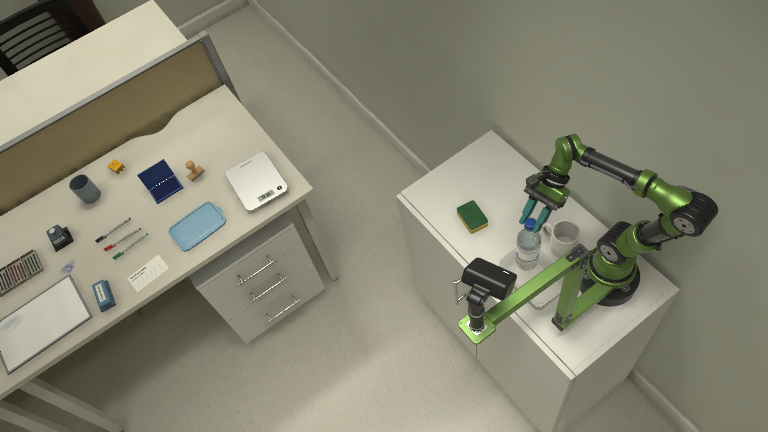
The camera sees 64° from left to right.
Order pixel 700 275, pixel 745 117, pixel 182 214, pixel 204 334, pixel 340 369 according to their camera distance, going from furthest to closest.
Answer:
1. pixel 204 334
2. pixel 340 369
3. pixel 182 214
4. pixel 700 275
5. pixel 745 117

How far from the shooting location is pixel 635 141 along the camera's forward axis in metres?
1.554

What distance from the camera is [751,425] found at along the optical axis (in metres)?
1.873

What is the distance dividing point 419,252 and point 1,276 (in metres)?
1.475

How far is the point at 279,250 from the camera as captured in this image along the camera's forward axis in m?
2.352

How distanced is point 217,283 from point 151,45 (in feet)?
3.908

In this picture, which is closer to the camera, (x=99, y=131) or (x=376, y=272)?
(x=99, y=131)

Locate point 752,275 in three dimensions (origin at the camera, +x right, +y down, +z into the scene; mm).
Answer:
(889, 144, 1478)

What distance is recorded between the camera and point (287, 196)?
7.125 feet

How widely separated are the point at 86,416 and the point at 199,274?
736 millimetres

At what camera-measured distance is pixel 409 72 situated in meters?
2.497

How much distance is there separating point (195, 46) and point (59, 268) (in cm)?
95.5

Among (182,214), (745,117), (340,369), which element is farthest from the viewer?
(340,369)

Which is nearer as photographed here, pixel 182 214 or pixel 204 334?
pixel 182 214

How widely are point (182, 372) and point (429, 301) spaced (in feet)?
3.692

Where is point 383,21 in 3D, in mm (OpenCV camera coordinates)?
(-2, -769, 2421)

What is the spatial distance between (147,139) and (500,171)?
4.539ft

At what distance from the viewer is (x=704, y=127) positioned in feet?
4.372

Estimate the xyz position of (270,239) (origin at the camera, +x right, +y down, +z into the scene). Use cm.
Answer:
(-42.1, 8.7, 227.2)

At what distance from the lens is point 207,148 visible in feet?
7.705

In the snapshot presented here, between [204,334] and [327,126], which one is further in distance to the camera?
[327,126]

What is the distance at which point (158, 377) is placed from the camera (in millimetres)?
2681

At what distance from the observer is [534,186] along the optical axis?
1.441 metres
